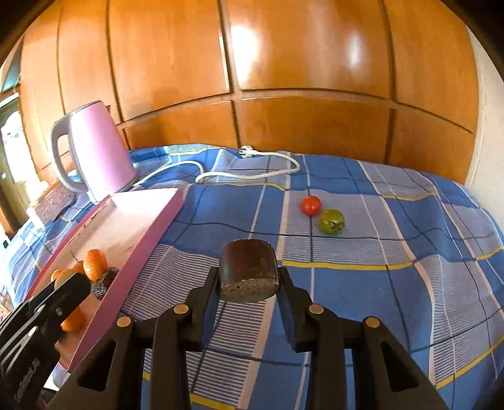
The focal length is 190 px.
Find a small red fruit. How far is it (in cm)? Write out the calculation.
Location: (310, 204)
Endpoints: (300, 204), (321, 207)
Span in the image = sqrt((321 - 300)^2 + (207 - 204)^2) = 21 px
Real span ≈ 3.0 cm
Distance from the camera = focal length * real span / span in the image = 190 * 3.0 / 21 = 27.1 cm
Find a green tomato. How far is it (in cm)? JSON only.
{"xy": [331, 222], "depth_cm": 21.7}
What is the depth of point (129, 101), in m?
0.423
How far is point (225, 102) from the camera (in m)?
0.405
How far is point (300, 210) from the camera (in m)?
0.276
